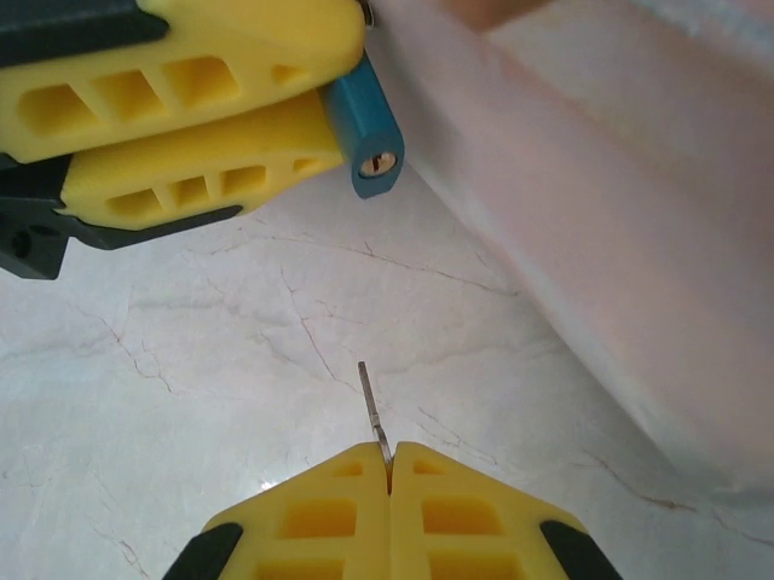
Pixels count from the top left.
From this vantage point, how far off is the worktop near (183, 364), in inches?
About 9 inches.

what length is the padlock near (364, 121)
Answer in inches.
About 1 inch.

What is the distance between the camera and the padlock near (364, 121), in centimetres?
About 9 centimetres.

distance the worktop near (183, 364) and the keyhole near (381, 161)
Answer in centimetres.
About 17 centimetres.

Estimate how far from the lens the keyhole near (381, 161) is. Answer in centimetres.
About 10 centimetres.

